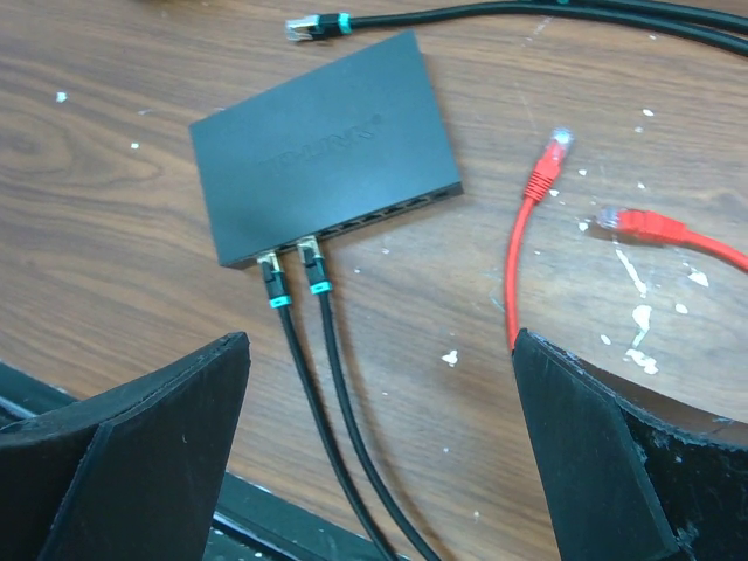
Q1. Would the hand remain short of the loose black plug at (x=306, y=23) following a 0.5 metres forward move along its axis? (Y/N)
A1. N.

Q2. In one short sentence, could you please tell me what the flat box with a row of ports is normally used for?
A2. It is normally used to connect several devices together on a wired network.

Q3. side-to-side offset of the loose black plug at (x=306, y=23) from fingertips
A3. 0.050 metres to the left.

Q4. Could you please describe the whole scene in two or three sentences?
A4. A dark, flat network switch lies on a wood-grain table marked with small pale flecks, with the ends of two black cables at its ports. More black cable lies along the top of the view, and two red cable ends are on the right. Two dark gripper fingers reach in from the bottom of the image.

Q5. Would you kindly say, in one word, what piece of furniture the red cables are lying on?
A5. Table

